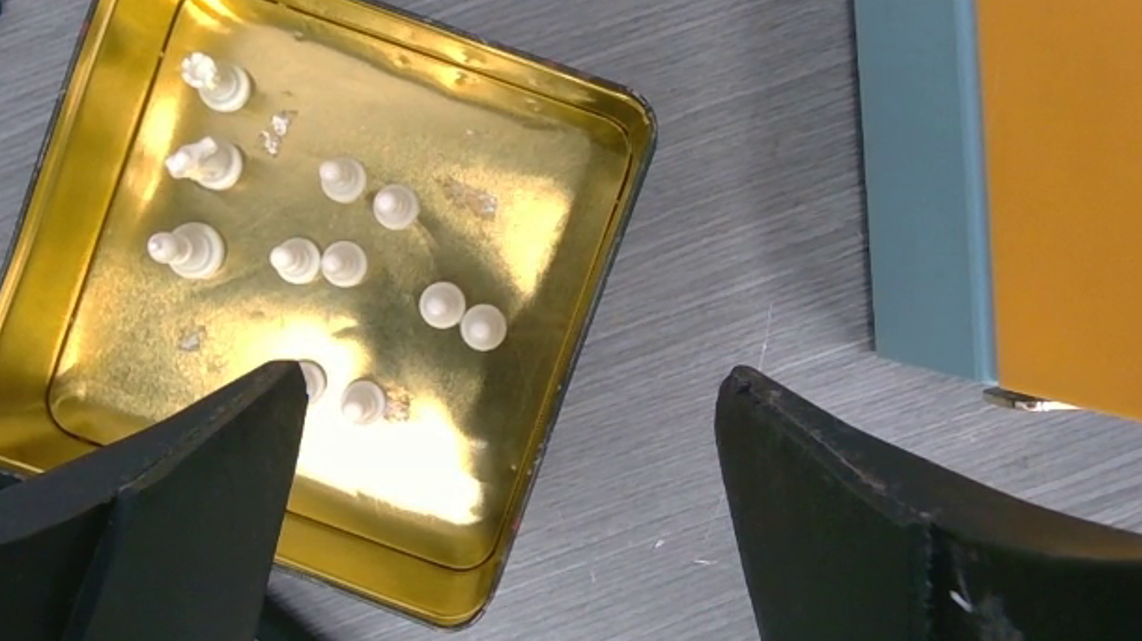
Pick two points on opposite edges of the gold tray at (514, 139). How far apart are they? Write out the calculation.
Actual size ≈ 17.7 cm
Opposite edges: (36, 179), (571, 371)
Size in pixels = √((571 − 36)² + (371 − 179)²) = 568 px
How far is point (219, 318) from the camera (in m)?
0.285
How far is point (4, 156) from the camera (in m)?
0.289
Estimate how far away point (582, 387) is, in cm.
29.0
